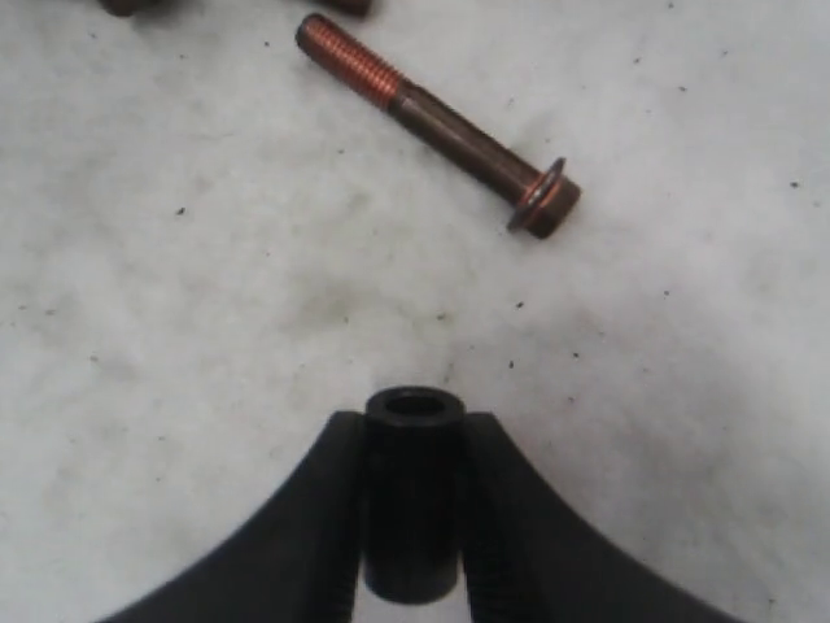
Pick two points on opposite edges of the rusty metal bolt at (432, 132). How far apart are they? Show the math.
Actual span ~ 7.2 cm
Edge pixels: (311, 60), (569, 213)
Apparent span = sqrt((569 - 311)**2 + (213 - 60)**2) = 300 px
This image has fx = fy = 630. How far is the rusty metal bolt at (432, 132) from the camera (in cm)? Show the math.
Distance from the camera = focal length * actual span / apparent span = 630 * 7.2 / 300 = 15.1 cm
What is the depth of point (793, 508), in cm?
16.8
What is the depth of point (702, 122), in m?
0.162
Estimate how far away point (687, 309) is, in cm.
16.4
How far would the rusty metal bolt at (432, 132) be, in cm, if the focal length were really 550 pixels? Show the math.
Distance from the camera = focal length * actual span / apparent span = 550 * 7.2 / 300 = 13.2 cm
